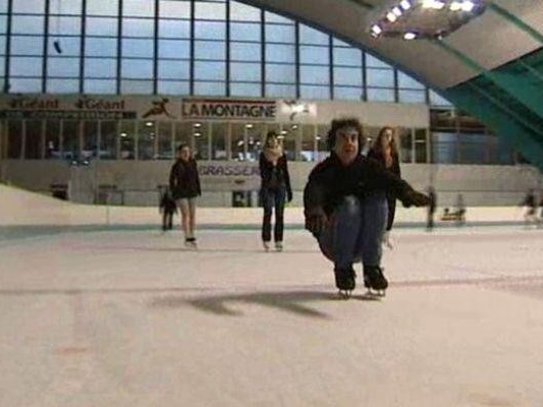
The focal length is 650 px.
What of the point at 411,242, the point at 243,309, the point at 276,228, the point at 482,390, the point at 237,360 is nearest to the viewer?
the point at 482,390

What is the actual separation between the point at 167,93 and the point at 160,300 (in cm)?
3129

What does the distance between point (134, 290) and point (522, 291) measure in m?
2.12

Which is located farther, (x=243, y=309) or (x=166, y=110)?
(x=166, y=110)

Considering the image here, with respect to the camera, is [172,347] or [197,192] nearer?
[172,347]

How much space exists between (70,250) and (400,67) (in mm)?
30341

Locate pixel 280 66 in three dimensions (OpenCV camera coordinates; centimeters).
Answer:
(48, -723, 3434)

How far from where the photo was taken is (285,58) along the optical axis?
34496mm

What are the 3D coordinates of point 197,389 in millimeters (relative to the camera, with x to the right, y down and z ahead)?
(-198, 494, 1731)

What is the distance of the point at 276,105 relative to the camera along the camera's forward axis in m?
33.1

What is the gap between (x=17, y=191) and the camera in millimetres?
10209

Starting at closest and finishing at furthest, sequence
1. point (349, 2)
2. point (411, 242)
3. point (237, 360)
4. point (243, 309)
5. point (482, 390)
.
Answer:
point (482, 390)
point (237, 360)
point (243, 309)
point (411, 242)
point (349, 2)

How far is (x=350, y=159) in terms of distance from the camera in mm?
3273

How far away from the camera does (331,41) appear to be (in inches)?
1393

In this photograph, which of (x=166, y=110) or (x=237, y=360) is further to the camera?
(x=166, y=110)

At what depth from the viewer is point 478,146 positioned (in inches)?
1425

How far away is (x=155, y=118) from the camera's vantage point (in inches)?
1287

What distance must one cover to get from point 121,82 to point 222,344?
32.7 meters

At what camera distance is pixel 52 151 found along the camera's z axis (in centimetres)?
3250

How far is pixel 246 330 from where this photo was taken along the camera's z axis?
2.51 meters

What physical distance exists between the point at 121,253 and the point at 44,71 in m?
29.2

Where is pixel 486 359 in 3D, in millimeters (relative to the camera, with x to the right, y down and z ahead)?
(679, 494, 2051)

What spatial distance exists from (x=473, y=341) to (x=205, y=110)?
103ft
